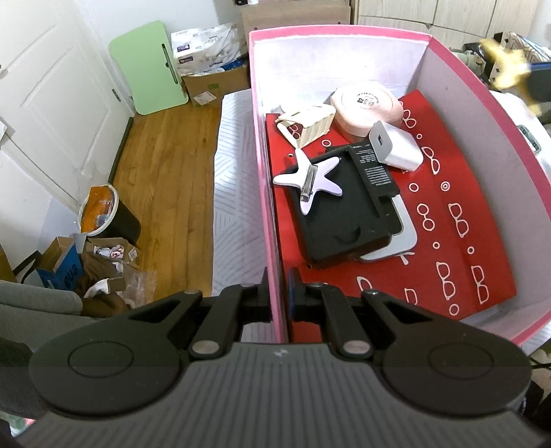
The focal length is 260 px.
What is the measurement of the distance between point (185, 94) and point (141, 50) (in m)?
0.408

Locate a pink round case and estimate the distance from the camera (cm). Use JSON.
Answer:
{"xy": [367, 109], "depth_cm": 23.2}

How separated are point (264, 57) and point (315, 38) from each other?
5.5cm

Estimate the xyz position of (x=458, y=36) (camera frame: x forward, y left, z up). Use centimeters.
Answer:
(78.1, -86.7, 84.8)

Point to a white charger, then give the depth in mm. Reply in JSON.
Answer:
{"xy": [396, 146], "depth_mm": 198}

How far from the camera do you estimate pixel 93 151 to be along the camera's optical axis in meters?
1.050

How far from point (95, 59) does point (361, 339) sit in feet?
5.481

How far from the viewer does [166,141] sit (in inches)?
50.46

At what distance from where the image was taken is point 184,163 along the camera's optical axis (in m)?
1.186

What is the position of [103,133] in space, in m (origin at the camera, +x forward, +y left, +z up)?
(1.134, 0.973, 0.439)

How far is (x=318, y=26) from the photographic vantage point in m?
0.198

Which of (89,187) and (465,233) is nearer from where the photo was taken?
(465,233)

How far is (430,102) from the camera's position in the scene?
0.789 feet

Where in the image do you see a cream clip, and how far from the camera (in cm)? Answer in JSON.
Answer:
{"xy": [310, 124], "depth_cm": 21.5}

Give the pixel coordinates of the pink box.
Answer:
(272, 241)

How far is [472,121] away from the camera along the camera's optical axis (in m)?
0.180

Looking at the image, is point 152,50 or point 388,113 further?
point 152,50

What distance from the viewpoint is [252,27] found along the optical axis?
0.852 m

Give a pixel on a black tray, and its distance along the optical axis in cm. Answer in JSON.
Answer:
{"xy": [341, 210], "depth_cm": 18.0}

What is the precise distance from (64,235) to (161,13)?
118.5cm

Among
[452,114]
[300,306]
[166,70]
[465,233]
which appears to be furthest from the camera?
[166,70]

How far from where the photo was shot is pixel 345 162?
19.6cm

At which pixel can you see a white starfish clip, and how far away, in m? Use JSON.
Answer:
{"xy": [310, 177], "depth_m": 0.184}
